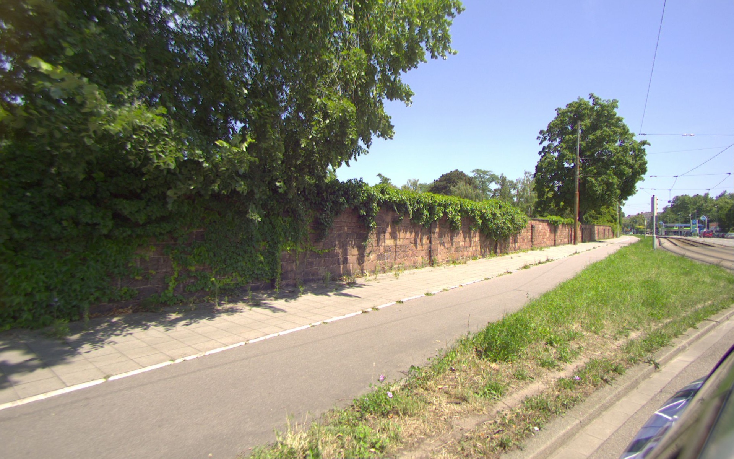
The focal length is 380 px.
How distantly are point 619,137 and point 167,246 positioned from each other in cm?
4679

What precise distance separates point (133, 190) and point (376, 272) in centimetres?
624

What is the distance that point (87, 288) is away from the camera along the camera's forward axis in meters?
5.10

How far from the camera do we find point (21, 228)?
463 centimetres

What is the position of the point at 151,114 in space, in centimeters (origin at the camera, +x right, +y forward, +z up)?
(-246, 443, 124)

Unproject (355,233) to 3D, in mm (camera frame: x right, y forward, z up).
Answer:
(-171, 10095, -201)

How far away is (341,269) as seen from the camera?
960cm

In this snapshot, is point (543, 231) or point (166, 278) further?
point (543, 231)

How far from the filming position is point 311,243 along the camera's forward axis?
28.7 ft

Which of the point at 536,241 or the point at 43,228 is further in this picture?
the point at 536,241

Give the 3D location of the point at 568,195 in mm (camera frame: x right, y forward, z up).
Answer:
(23450, 43155, 3218)

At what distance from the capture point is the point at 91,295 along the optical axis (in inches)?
208

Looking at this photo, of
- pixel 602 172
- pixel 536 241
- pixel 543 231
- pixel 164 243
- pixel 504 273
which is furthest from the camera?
pixel 602 172

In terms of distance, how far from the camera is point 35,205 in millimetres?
4676

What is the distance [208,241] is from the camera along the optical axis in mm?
6720

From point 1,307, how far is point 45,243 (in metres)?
0.84

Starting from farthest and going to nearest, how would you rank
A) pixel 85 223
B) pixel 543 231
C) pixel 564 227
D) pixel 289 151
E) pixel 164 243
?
pixel 564 227 → pixel 543 231 → pixel 289 151 → pixel 164 243 → pixel 85 223

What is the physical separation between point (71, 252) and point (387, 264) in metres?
7.68

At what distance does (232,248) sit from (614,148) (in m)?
42.5

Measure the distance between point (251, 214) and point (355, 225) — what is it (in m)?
3.40

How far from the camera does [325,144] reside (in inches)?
259

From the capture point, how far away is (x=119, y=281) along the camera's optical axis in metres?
5.64

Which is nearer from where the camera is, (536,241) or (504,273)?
(504,273)
